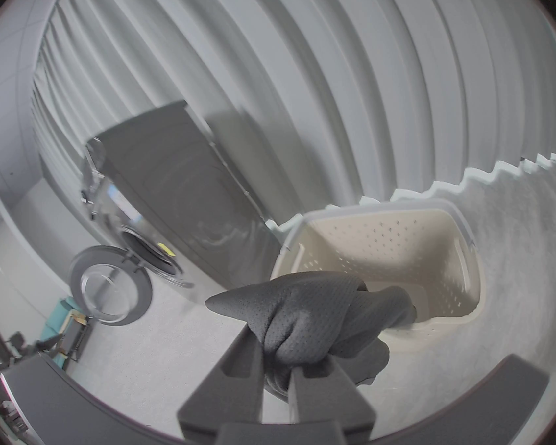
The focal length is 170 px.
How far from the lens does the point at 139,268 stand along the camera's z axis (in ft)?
2.211

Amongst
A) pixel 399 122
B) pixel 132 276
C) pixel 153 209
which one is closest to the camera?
pixel 153 209

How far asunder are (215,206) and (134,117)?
385 mm

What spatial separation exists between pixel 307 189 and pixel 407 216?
57.8 centimetres

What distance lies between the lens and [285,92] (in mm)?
608

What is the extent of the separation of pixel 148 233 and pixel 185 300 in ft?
2.693

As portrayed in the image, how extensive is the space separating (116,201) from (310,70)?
767 millimetres

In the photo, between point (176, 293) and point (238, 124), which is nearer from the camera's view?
point (238, 124)

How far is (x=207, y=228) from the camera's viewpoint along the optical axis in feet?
1.734

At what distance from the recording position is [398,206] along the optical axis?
34.0 cm

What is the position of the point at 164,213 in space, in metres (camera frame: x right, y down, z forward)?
(-0.305, -0.025, 0.407)

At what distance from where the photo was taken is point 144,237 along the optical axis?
0.453 m

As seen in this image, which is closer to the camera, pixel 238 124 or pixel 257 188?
pixel 238 124

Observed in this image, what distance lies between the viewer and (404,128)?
55.9 cm

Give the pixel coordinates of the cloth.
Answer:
[312,312]

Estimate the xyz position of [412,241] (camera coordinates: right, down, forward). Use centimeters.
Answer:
(33.8, 4.9, 36.3)

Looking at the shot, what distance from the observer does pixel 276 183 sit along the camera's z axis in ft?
2.983

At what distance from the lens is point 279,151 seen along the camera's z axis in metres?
0.735
